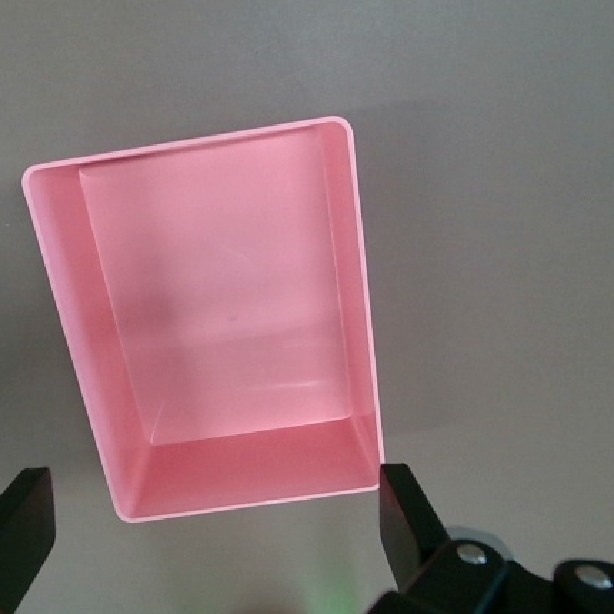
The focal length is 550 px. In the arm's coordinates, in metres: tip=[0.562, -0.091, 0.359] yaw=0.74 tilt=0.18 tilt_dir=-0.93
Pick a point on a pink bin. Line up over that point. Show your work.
Pink bin: at (203, 257)
Where the gripper would land: (243, 223)
Error right in the picture ≈ -0.039 m
Error up in the picture ≈ -0.032 m
Picture right, in the arm's axes = (cos(yaw), sin(yaw)) = (cos(0.74), sin(0.74)) = (0.738, 0.674)
Picture up, in the arm's axes = (-sin(yaw), cos(yaw)) = (-0.674, 0.738)
Move = error right * picture right + error up * picture up = -0.039 * (0.738, 0.674) + (-0.032) * (-0.674, 0.738) = (-0.007, -0.050) m
New position = tip + move = (0.562, -0.091) + (-0.007, -0.050) = (0.555, -0.141) m
Distance to move = sqrt((-0.007)^2 + (-0.050)^2) = 0.050 m
Lined up before the move (within 0.02 m)? 0.050 >= 0.02, so no
